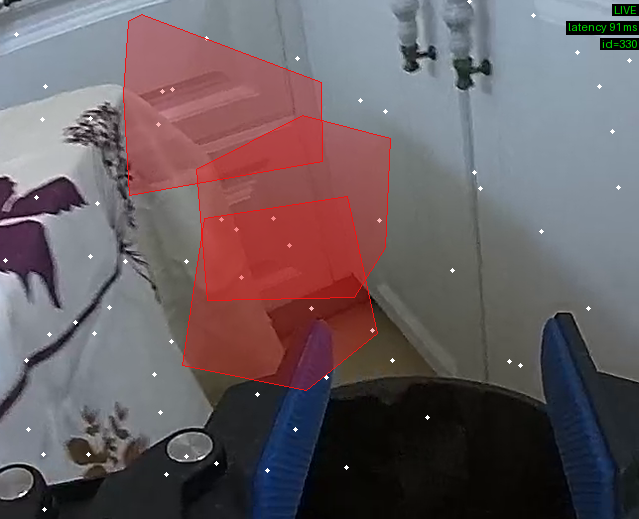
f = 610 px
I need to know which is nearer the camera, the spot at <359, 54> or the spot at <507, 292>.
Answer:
The spot at <507, 292>.
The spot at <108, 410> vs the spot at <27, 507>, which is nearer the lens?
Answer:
The spot at <27, 507>.
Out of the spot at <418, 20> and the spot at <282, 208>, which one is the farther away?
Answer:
The spot at <282, 208>.
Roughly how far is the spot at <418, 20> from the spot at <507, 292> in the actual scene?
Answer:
Approx. 10.4 in.
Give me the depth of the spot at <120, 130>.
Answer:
Approx. 17.2 in.
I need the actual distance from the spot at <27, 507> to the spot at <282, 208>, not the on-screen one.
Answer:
Approx. 34.9 in.
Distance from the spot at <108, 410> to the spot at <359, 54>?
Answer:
Approx. 19.6 in.
